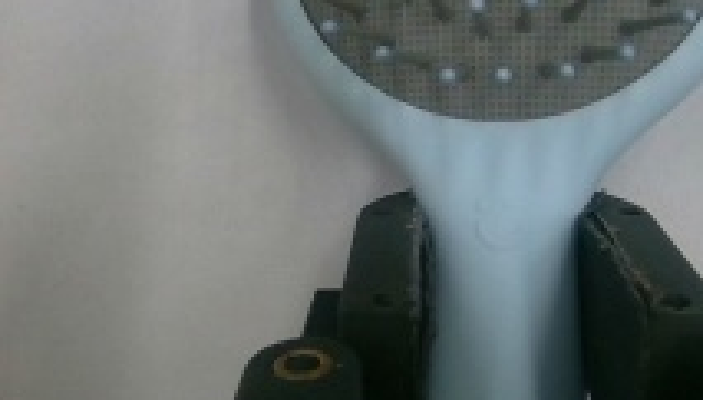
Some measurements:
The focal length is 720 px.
Tell me the distance from the viewpoint to pixel (569, 80). Use centimetres. -> Depth: 8.4 cm.
How far into the scene is pixel (110, 252), counting from the camera? Use centimetres. -> Close to 12.1 cm.
How far are pixel (526, 186) and pixel (229, 209) from each other? Use centimetres. -> Best guess: 5.3 cm.
From where this photo was taken, how far away is pixel (618, 348)? Use centimetres. -> The camera is 7.2 cm from pixel (618, 348).
